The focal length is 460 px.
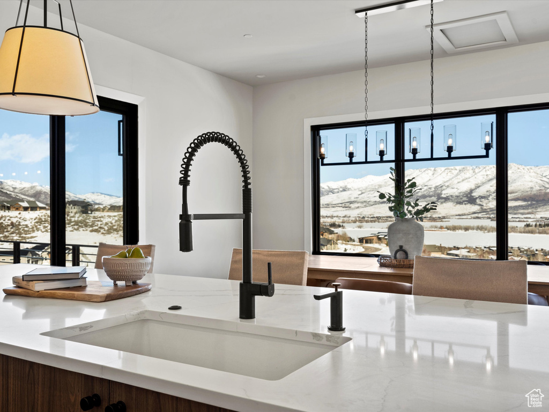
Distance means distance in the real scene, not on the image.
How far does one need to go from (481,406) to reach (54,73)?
1500 mm

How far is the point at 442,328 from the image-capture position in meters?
1.16

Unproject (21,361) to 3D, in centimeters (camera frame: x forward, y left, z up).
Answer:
(104, 57, -35)

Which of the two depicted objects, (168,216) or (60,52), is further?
(168,216)

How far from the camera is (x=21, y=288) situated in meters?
1.68

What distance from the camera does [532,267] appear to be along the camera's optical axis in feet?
10.8

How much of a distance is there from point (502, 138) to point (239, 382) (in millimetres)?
4071

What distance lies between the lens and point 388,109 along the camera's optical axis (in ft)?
14.9

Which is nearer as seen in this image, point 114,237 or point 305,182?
point 114,237

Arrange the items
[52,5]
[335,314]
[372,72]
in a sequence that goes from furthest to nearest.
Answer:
[372,72] → [52,5] → [335,314]

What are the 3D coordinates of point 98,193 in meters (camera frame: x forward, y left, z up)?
(3.75, 1.44, 0.10)

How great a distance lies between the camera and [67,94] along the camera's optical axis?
5.00 ft

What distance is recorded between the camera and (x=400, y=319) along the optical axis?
1.26 m

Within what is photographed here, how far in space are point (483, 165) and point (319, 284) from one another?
2048 millimetres

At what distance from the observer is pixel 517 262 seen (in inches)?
65.5

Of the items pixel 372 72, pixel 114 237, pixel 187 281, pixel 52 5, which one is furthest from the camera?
pixel 372 72

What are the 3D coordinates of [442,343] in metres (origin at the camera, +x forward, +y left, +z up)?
(1.02, -0.38, -0.31)

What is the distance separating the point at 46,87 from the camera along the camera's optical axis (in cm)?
147

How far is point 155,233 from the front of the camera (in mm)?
4055

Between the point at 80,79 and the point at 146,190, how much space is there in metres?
2.48

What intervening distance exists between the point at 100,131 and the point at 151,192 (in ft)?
2.18

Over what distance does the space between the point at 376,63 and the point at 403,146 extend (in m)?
0.86

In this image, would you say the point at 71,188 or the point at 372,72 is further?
the point at 372,72
